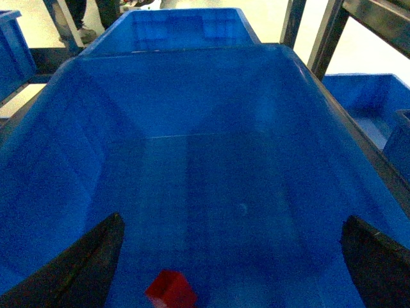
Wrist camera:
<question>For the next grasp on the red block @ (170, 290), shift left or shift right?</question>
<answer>left</answer>
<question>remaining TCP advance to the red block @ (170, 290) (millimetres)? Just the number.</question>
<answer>70</answer>
